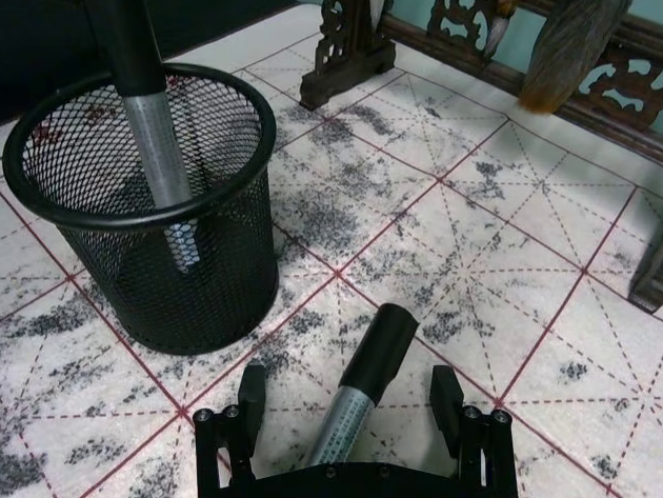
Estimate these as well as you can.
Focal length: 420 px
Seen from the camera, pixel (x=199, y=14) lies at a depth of 411 mm.
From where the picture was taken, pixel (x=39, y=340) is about 193 mm away.
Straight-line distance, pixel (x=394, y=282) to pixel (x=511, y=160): 141 mm.
